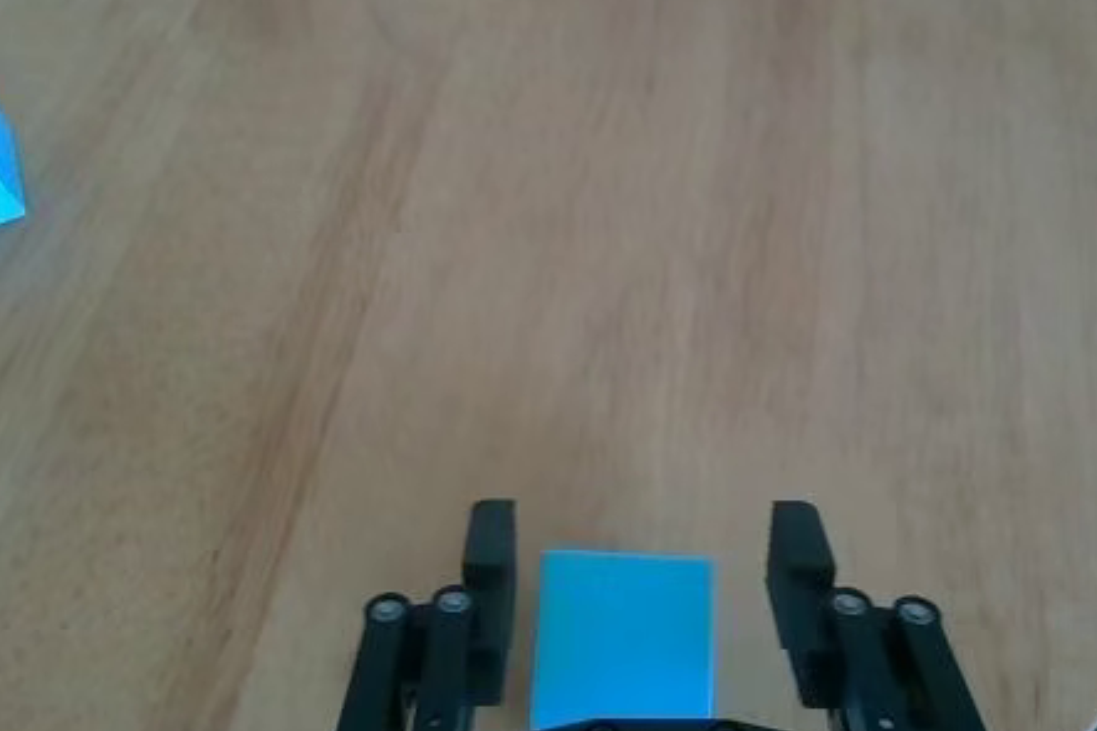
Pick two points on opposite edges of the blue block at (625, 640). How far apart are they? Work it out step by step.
Physical size ≈ 3.0 cm
Edges: (536, 640), (714, 640)
Size in pixels = 714 − 536 = 178 px
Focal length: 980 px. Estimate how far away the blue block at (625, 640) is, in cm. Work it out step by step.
Distance from the camera = focal length × physical size / size in pixels = 980 × 3.0 / 178 = 16.5 cm
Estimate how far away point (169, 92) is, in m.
0.261
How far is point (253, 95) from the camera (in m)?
0.261
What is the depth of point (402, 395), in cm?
21.9
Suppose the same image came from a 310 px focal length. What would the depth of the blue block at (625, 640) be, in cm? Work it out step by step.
Distance from the camera = focal length × physical size / size in pixels = 310 × 3.0 / 178 = 5.2 cm
